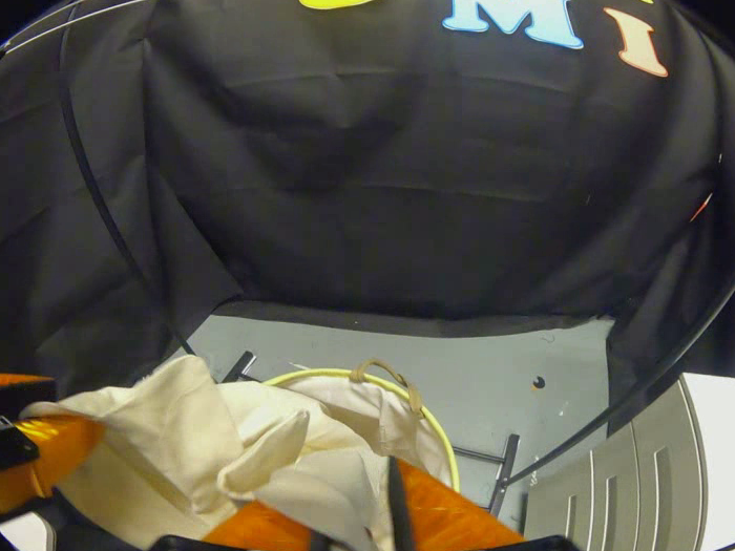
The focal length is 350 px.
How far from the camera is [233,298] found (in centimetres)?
110.0

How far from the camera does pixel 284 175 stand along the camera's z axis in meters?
0.753

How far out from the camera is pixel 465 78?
1.725ft

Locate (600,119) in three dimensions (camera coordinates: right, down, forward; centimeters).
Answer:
(47.8, -39.8, 50.3)

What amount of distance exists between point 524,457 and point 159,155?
129.1cm

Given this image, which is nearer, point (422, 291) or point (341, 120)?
point (341, 120)

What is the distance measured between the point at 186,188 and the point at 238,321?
0.530m

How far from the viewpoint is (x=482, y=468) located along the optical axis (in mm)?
627

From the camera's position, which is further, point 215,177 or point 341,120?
point 215,177

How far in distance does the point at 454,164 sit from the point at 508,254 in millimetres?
307

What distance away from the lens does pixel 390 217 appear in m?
0.798

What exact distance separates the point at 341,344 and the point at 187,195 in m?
0.667

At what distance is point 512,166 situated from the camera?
645 mm

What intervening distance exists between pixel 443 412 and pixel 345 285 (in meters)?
0.492

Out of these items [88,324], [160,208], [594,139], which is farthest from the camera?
[160,208]

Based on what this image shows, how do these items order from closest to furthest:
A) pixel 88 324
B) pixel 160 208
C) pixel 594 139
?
1. pixel 594 139
2. pixel 88 324
3. pixel 160 208

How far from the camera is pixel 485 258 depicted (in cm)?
83.6

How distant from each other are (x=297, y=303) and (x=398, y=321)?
33.6 centimetres

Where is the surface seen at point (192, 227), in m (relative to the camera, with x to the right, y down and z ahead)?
(-0.525, -0.183, 0.916)

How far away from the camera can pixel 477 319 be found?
99.2 centimetres

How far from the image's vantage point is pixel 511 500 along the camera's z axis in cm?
53.8

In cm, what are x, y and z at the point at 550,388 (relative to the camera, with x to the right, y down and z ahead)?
(51.7, 33.9, 78.6)
